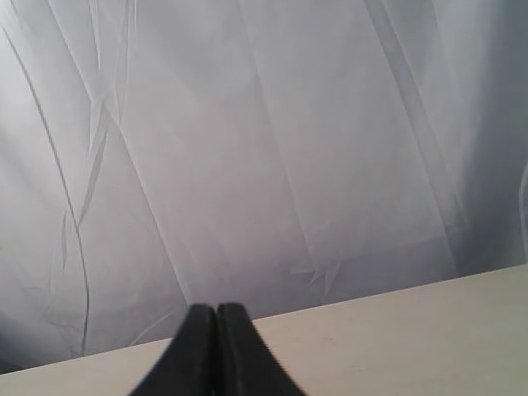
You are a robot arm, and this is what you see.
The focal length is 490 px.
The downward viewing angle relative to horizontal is 16 deg.
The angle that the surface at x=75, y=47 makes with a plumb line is 1 deg.
